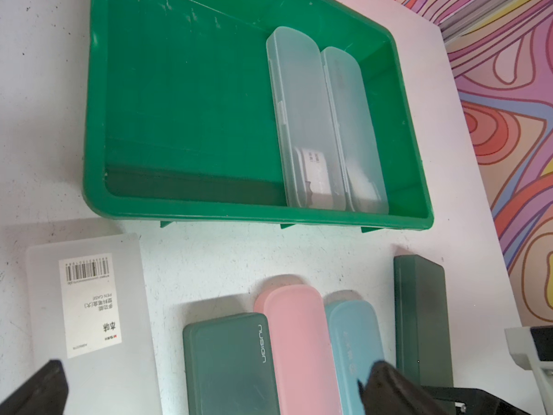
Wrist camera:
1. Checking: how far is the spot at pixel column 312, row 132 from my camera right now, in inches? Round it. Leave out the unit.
14
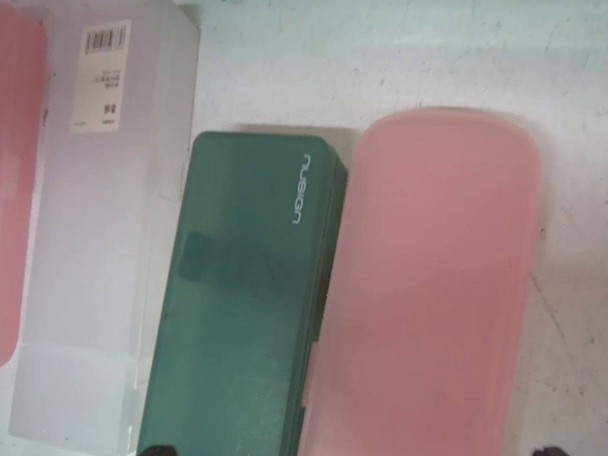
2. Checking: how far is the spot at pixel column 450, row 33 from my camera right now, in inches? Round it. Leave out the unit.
7
